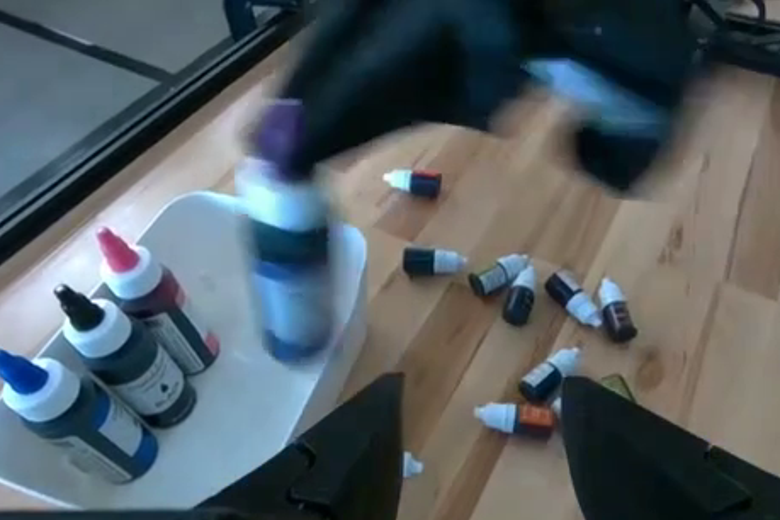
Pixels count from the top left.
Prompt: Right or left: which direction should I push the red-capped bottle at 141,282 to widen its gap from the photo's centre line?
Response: Left

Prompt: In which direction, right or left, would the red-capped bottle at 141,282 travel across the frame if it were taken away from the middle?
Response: Left

